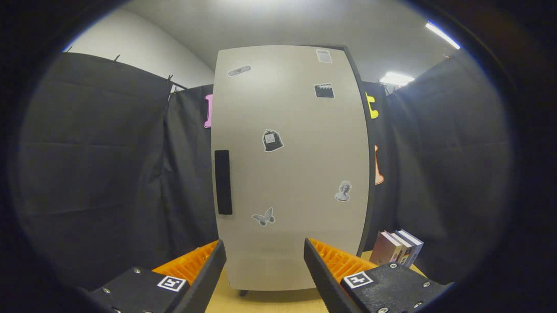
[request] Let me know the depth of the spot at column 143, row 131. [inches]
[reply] approx. 35.0in
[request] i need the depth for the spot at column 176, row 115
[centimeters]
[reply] approx. 107.3cm
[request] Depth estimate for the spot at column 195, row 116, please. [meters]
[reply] approx. 1.089m
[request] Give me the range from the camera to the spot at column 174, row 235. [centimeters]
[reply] approx. 91.6cm
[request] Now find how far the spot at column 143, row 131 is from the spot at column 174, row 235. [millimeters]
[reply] approx. 888mm
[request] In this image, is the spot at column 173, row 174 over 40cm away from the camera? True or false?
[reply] true
